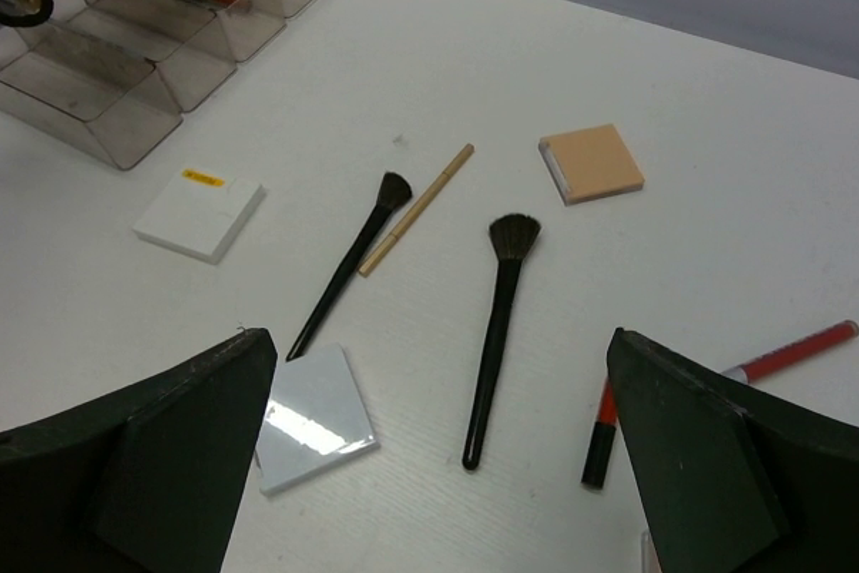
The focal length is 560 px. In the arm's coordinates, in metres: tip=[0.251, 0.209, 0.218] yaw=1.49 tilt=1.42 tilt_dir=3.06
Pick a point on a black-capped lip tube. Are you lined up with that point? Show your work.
Black-capped lip tube: pixel (599, 434)
Where the gripper would land, going straight down: (452, 496)
Offset right in the image ~ 0.091 m
Offset up in the image ~ 0.033 m
Image right, in the arm's axes = (cos(yaw), sin(yaw)) = (cos(1.49), sin(1.49)) = (0.081, 0.997)
Image up, in the arm's axes = (-sin(yaw), cos(yaw)) = (-0.997, 0.081)
Move = offset right * image right + offset up * image up = 0.091 * (0.081, 0.997) + 0.033 * (-0.997, 0.081) = (-0.026, 0.093) m
Target = tip + move = (0.251, 0.209) + (-0.026, 0.093) = (0.225, 0.302) m
Length of the move = sqrt((-0.026)**2 + 0.093**2) = 0.097 m
Lined up (within 0.02 m)? 0.097 >= 0.02, so no
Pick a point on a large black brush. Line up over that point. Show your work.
Large black brush: pixel (497, 337)
Where the gripper would land, going straight down: (452, 496)
Offset right in the image ~ 0.032 m
Offset up in the image ~ 0.099 m
Image right, in the arm's axes = (cos(yaw), sin(yaw)) = (cos(1.49), sin(1.49)) = (0.081, 0.997)
Image up, in the arm's axes = (-sin(yaw), cos(yaw)) = (-0.997, 0.081)
Move = offset right * image right + offset up * image up = 0.032 * (0.081, 0.997) + 0.099 * (-0.997, 0.081) = (-0.096, 0.040) m
Target = tip + move = (0.251, 0.209) + (-0.096, 0.040) = (0.155, 0.249) m
Length of the move = sqrt((-0.096)**2 + 0.040**2) = 0.104 m
Already lined up (within 0.02 m)? 0.104 >= 0.02, so no
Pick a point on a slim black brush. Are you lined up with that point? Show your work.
Slim black brush: pixel (349, 267)
Where the gripper would land, going straight down: (452, 496)
Offset right in the image ~ -0.073 m
Offset up in the image ~ 0.158 m
Image right, in the arm's axes = (cos(yaw), sin(yaw)) = (cos(1.49), sin(1.49)) = (0.081, 0.997)
Image up, in the arm's axes = (-sin(yaw), cos(yaw)) = (-0.997, 0.081)
Move = offset right * image right + offset up * image up = -0.073 * (0.081, 0.997) + 0.158 * (-0.997, 0.081) = (-0.163, -0.060) m
Target = tip + move = (0.251, 0.209) + (-0.163, -0.060) = (0.088, 0.149) m
Length of the move = sqrt((-0.163)**2 + (-0.060)**2) = 0.174 m
Lined up (within 0.02 m)? 0.174 >= 0.02, so no
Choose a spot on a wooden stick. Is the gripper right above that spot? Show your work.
Wooden stick: pixel (416, 208)
Where the gripper would land, going straight down: (452, 496)
Offset right in the image ~ -0.025 m
Offset up in the image ~ 0.213 m
Image right, in the arm's axes = (cos(yaw), sin(yaw)) = (cos(1.49), sin(1.49)) = (0.081, 0.997)
Image up, in the arm's axes = (-sin(yaw), cos(yaw)) = (-0.997, 0.081)
Move = offset right * image right + offset up * image up = -0.025 * (0.081, 0.997) + 0.213 * (-0.997, 0.081) = (-0.214, -0.008) m
Target = tip + move = (0.251, 0.209) + (-0.214, -0.008) = (0.037, 0.201) m
Length of the move = sqrt((-0.214)**2 + (-0.008)**2) = 0.214 m
Lined up (within 0.02 m)? 0.214 >= 0.02, so no
